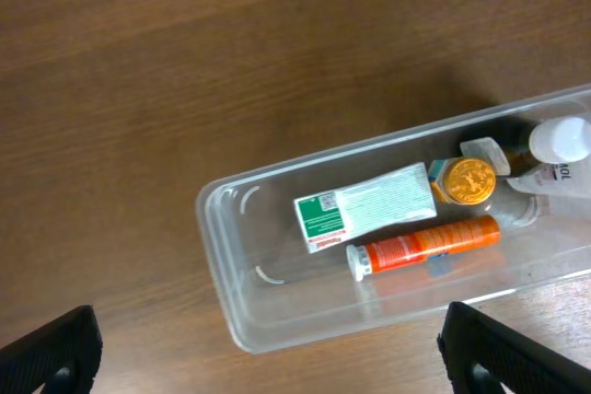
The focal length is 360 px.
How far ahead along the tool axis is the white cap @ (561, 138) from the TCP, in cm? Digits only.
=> 15.0
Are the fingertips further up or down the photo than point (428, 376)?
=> up
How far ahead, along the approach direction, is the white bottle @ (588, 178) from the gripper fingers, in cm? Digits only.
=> 16.0
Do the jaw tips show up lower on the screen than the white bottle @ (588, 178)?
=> yes
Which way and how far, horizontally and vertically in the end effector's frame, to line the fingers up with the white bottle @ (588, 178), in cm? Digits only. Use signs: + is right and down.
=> +22.4, +2.6
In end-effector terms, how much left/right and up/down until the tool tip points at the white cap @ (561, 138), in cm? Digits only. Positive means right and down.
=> +18.6, -0.7
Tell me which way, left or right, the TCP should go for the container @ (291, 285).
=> right
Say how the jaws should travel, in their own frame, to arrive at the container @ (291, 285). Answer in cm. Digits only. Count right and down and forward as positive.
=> +1.8, +16.5, +21.3
